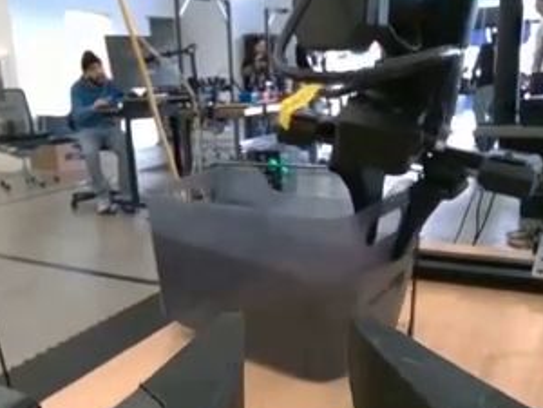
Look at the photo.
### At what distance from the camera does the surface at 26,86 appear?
The camera is 559 cm from the surface at 26,86.

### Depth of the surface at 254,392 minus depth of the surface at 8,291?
That's about -287 cm.

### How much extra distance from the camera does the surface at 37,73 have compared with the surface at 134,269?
My estimate is 213 cm.

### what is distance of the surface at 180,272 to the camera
It's about 45 cm away.

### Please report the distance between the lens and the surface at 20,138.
It's about 559 cm away.

